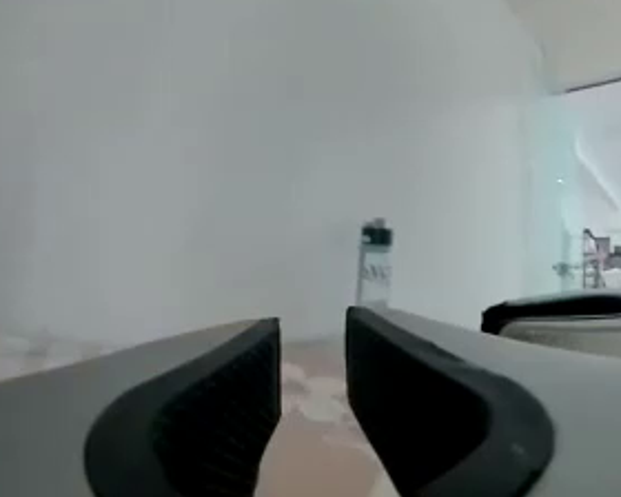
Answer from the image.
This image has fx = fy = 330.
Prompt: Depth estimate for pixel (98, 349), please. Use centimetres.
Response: 46.4 cm

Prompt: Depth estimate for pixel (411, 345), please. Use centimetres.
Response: 9.3 cm

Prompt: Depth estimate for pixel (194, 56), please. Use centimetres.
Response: 50.5 cm

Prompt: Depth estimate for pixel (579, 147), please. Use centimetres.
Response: 214.6 cm

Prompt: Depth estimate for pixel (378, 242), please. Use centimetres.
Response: 71.3 cm

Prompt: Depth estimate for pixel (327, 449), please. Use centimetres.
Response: 34.7 cm

